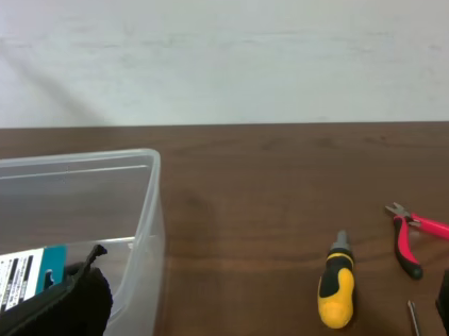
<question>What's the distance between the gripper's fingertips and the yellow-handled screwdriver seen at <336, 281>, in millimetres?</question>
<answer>approximately 193 mm</answer>
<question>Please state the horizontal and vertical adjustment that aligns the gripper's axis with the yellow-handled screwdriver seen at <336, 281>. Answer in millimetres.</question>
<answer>51 mm right; 123 mm down</answer>
